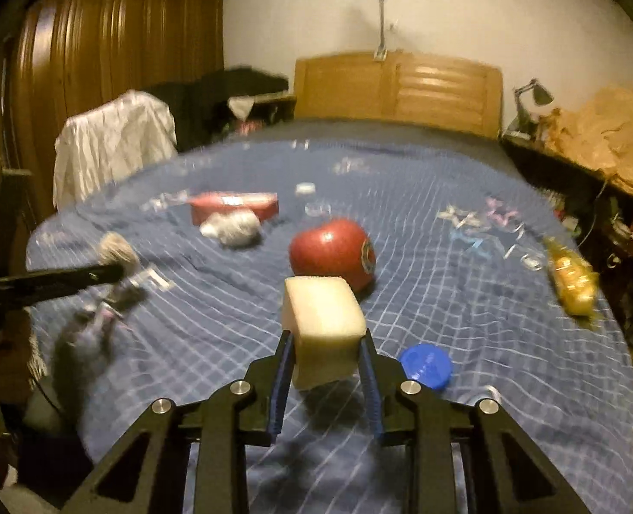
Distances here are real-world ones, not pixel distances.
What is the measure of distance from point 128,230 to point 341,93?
1.769 m

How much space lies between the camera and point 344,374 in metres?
0.118

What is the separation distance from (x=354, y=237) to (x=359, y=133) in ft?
3.645

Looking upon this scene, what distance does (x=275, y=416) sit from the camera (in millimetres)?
68

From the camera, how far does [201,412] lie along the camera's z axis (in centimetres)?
6.8

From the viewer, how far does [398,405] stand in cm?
7.0

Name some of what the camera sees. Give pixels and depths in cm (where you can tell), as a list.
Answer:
- red apple (332,252): 22.2 cm
- pale yellow sponge block (324,318): 11.6 cm
- blue cap (425,366): 15.6 cm
- yellow wrapper (572,275)

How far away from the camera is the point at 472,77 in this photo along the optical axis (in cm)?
118.0

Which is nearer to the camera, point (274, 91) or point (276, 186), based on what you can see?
point (276, 186)

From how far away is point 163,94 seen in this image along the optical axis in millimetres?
1418

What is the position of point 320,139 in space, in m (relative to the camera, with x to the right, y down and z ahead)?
(0.016, -0.520, 1.095)

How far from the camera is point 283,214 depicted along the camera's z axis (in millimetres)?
407

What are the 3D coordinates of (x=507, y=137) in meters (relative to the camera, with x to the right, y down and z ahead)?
(0.995, -0.649, 1.029)

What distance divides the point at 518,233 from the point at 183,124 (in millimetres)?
1906

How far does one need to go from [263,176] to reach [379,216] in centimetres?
34.3

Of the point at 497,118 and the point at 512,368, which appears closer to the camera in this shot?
the point at 512,368

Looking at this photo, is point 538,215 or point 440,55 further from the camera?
point 440,55

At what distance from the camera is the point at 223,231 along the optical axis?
0.333 m
